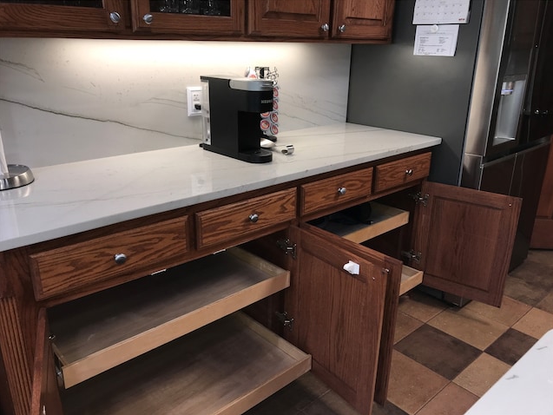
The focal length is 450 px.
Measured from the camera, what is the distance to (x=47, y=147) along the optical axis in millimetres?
1551

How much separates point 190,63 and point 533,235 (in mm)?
2502

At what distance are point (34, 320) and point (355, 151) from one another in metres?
1.30

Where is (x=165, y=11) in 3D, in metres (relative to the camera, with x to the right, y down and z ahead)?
(-0.35, -0.61, 1.42)

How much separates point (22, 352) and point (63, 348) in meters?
0.16

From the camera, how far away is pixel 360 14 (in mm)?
2022

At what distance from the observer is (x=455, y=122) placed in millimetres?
2114

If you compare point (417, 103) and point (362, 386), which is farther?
point (417, 103)

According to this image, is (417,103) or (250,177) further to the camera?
(417,103)

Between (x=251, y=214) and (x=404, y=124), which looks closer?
(x=251, y=214)

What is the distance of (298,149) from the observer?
189 cm

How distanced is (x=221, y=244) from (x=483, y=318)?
154 centimetres

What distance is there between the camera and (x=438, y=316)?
227 cm

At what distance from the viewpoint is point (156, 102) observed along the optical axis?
5.84 feet

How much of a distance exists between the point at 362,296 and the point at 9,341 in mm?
935

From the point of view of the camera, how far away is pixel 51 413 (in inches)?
39.9

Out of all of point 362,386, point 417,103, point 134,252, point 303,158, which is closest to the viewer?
point 134,252

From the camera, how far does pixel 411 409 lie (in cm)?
169

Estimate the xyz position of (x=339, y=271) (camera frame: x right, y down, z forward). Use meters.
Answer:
(0.20, 0.20, 1.43)

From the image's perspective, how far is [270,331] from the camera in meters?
1.77

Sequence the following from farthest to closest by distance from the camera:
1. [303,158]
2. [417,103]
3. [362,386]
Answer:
[417,103]
[303,158]
[362,386]

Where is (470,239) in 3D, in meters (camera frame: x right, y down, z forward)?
(0.87, 0.14, 2.04)

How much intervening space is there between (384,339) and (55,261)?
959 mm
